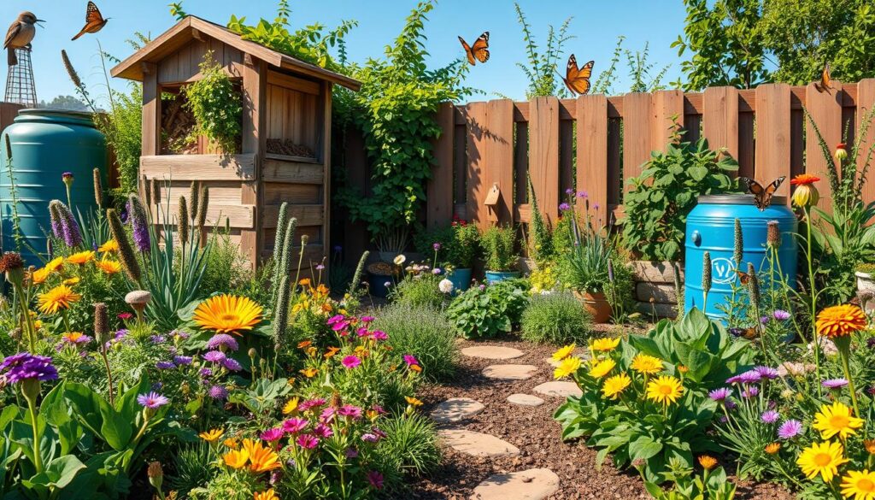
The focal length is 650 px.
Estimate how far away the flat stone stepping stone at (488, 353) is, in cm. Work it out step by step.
Edges: (460, 350), (524, 354)
True size ≈ 39.4 cm
Size in the image = √((524 − 460)² + (354 − 350)²) = 64 px
Distance from the camera = focal length × true size / size in the image = 650 × 39.4 / 64 = 400.2 cm
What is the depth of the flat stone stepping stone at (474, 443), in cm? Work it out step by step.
Edges: (438, 436), (519, 451)
True size ≈ 32.0 cm
Size in the image = √((519 − 438)² + (451 − 436)²) = 82 px
Distance from the camera = focal length × true size / size in the image = 650 × 32.0 / 82 = 253.7 cm
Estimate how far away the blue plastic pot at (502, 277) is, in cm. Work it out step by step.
Edges: (484, 275), (519, 276)
True size ≈ 31.0 cm
Size in the image = √((519 − 484)² + (276 − 275)²) = 35 px
Distance from the camera = focal length × true size / size in the image = 650 × 31.0 / 35 = 575.7 cm
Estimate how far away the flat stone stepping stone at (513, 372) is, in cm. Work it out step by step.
Edges: (482, 372), (537, 372)
True size ≈ 30.1 cm
Size in the image = 537 − 482 = 55 px
Distance from the camera = focal length × true size / size in the image = 650 × 30.1 / 55 = 355.7 cm
